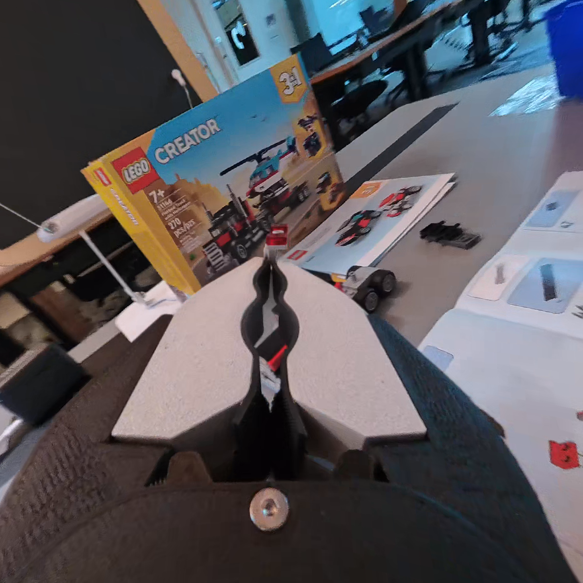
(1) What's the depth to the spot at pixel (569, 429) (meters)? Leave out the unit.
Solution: 0.156
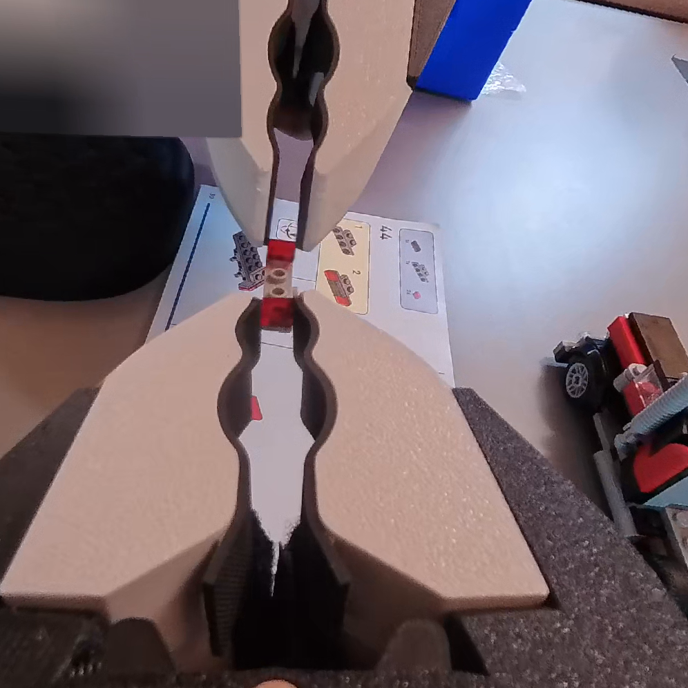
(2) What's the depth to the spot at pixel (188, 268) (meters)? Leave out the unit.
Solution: 0.243
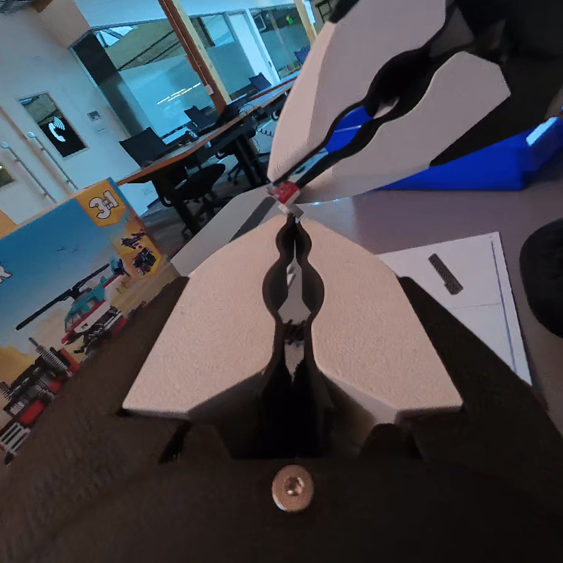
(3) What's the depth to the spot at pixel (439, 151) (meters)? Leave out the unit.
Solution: 0.126
